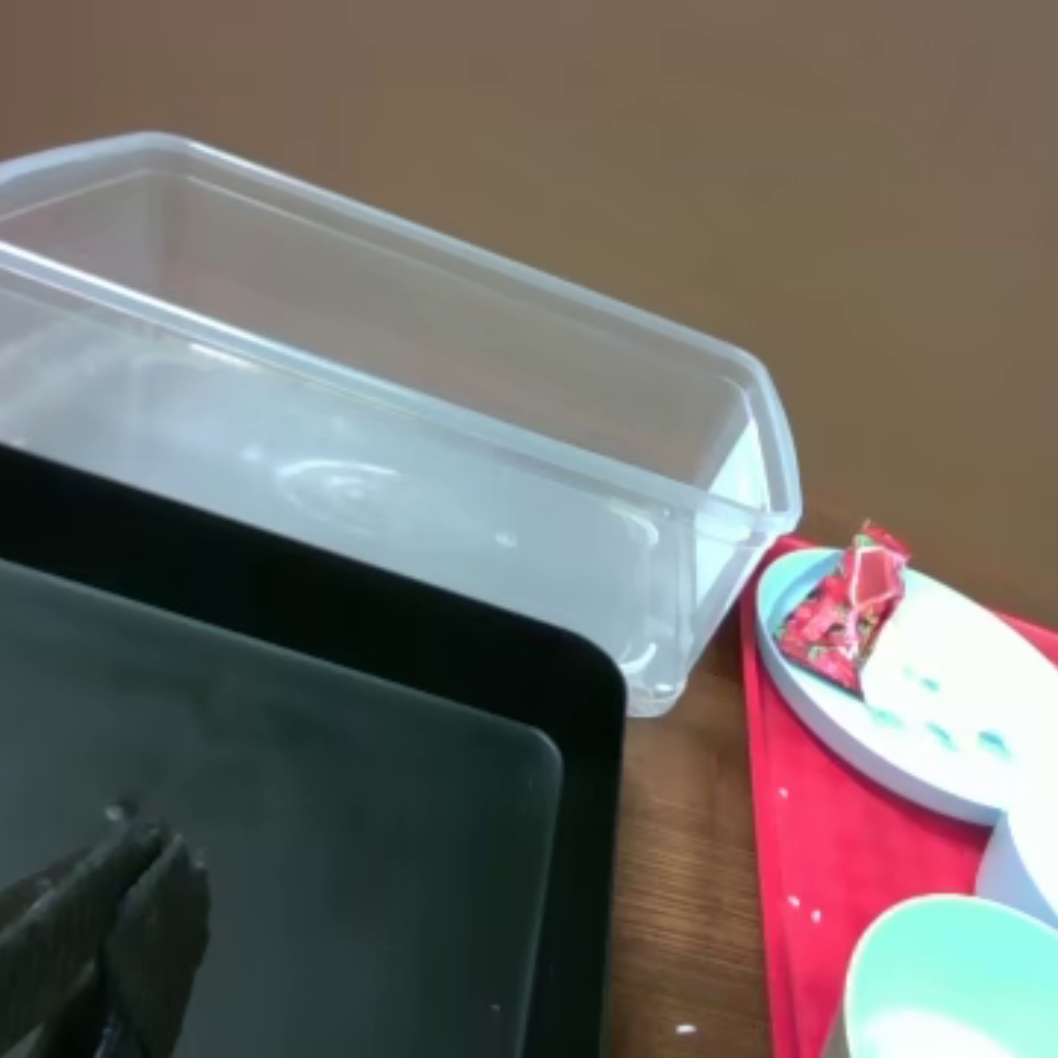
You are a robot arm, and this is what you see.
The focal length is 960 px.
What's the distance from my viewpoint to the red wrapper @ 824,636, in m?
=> 0.457 m
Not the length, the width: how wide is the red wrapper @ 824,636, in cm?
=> 3.8 cm
